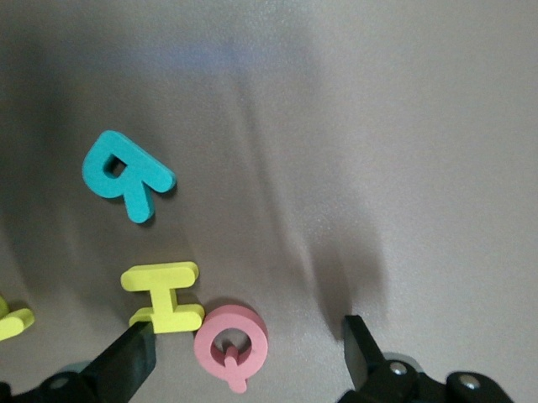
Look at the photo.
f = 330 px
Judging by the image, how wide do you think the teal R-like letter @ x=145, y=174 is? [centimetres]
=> 2.9 centimetres
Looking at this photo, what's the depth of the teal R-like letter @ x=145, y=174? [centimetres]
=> 13.1 centimetres
